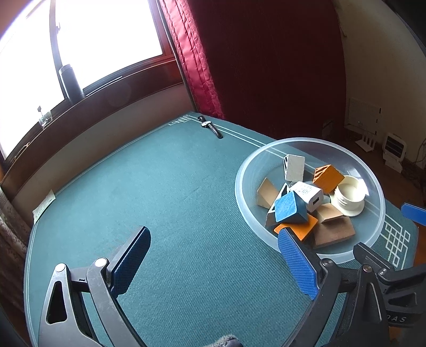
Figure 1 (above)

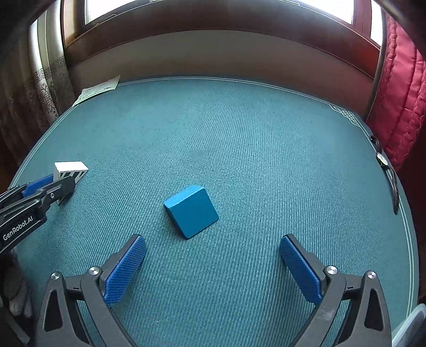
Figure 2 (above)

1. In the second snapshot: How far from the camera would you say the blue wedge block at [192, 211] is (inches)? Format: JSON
{"result_in": 4.5}
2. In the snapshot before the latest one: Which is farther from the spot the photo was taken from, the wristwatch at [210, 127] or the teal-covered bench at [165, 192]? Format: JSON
{"result": "wristwatch"}
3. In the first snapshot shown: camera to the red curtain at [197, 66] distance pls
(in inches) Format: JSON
{"result_in": 16.5}
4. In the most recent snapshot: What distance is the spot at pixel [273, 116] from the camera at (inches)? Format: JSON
{"result_in": 8.4}
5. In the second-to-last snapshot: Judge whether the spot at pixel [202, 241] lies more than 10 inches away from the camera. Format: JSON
{"result": false}
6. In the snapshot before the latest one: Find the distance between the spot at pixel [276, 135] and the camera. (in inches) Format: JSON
{"result_in": 24.3}
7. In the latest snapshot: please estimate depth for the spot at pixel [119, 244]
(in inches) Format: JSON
{"result_in": 4.3}
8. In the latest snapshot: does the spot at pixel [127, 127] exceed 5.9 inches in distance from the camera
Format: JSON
{"result": true}
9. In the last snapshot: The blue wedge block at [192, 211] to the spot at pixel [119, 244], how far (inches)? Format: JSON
{"result_in": 2.6}
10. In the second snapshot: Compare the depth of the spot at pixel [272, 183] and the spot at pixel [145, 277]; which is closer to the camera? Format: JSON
{"result": "spot at pixel [145, 277]"}
